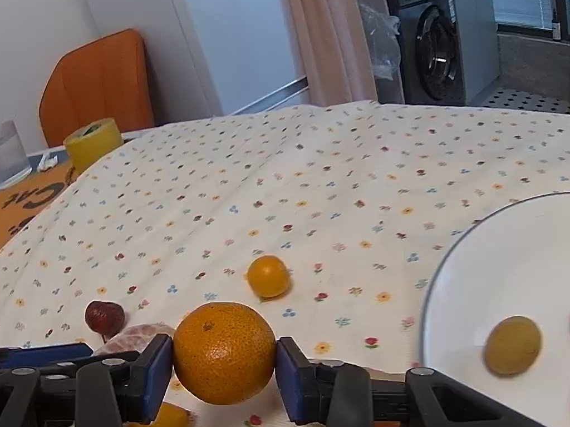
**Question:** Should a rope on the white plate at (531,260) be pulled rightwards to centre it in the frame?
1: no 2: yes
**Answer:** 1: no

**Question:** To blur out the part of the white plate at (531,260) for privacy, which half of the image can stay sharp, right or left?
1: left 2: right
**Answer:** 1: left

